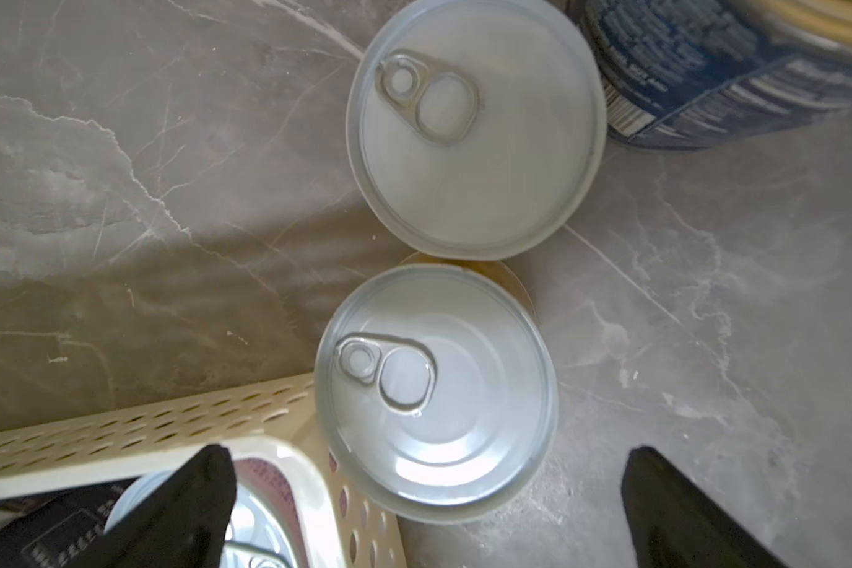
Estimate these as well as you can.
**Question:** does the white-lidded can at pixel <434, 376> fall within 20 millimeters of gripper tips
**Answer:** No.

